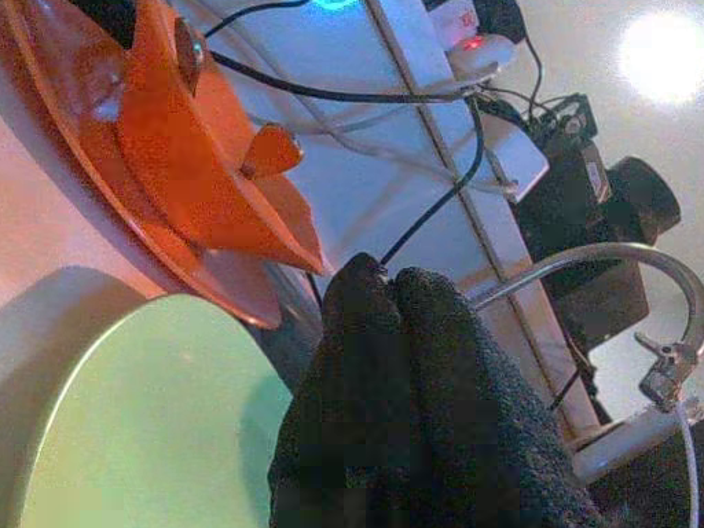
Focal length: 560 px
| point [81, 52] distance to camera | 26.6cm |
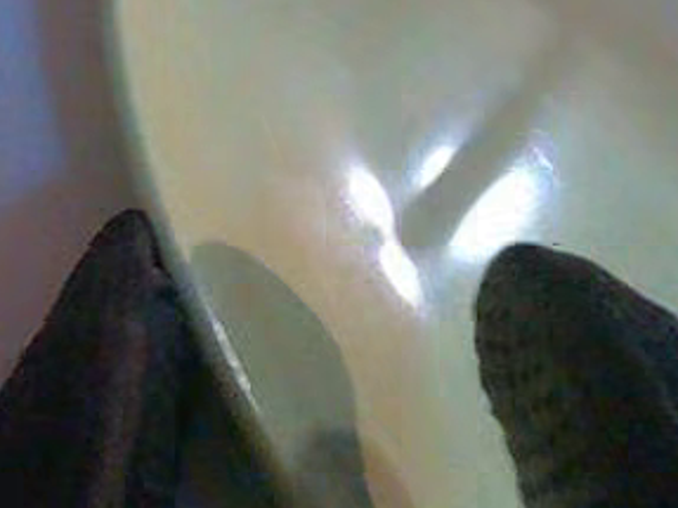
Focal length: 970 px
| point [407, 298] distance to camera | 13.0cm |
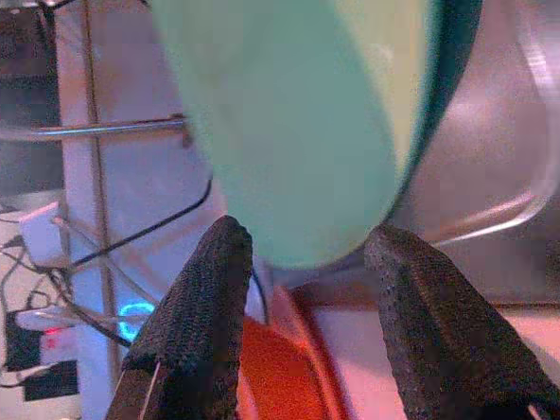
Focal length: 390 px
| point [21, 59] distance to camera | 55.5cm |
